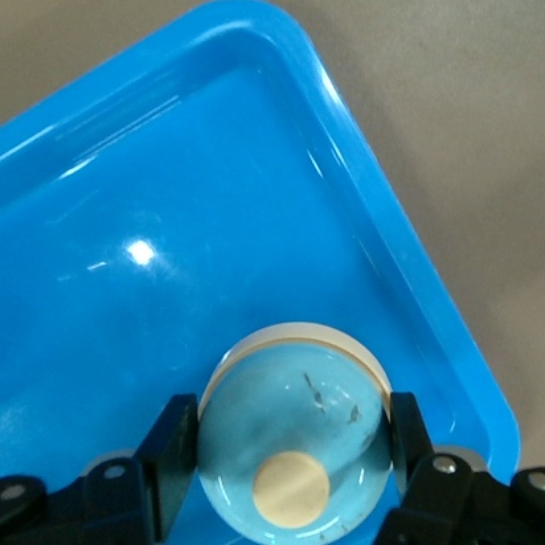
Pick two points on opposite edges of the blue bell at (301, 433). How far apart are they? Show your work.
True size ≈ 5.1 cm
Endpoints: (199, 433), (389, 433)
Apparent size = 389 - 199 = 190 px
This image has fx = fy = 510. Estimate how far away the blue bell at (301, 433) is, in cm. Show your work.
Distance from the camera = focal length · true size / apparent size = 510 · 5.1 / 190 = 13.7 cm
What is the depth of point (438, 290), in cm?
22.4
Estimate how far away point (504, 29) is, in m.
0.242
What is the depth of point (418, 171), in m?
0.250
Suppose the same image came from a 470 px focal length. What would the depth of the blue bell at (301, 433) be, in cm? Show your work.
Distance from the camera = focal length · true size / apparent size = 470 · 5.1 / 190 = 12.6 cm
